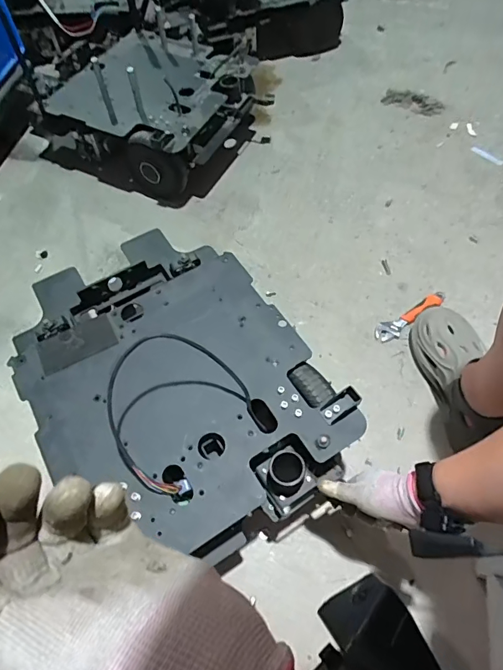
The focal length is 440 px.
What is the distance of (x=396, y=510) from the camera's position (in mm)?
536

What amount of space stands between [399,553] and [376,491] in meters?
0.239

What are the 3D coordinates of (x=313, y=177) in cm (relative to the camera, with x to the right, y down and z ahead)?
(15.8, -40.1, 111.5)

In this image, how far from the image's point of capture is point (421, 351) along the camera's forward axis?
2.816 ft

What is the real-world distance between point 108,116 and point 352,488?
0.938 m

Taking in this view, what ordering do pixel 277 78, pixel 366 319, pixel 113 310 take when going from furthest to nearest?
pixel 277 78, pixel 366 319, pixel 113 310

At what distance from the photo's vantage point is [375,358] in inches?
35.41

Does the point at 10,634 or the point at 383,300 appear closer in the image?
the point at 10,634

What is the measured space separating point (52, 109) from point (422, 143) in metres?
0.922

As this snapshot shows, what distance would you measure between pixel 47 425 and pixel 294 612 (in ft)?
1.559

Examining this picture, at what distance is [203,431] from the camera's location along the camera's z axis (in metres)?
0.646

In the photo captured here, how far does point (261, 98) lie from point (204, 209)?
302 millimetres

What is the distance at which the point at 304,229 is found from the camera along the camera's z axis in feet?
3.409

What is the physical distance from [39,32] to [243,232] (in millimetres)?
903

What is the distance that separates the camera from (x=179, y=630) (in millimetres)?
143

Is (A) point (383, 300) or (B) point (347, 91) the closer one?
(A) point (383, 300)

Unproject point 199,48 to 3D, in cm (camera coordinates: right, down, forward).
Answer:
(-13.3, -72.6, 111.0)

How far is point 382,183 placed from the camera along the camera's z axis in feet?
3.597

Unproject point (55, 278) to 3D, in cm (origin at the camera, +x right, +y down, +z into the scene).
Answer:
(-36.8, -10.6, 82.4)

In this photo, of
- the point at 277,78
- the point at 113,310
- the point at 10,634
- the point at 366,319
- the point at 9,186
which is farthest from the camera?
the point at 277,78

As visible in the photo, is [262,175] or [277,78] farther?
[277,78]

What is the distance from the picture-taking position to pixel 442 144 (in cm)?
117.3

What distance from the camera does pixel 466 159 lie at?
1154 mm
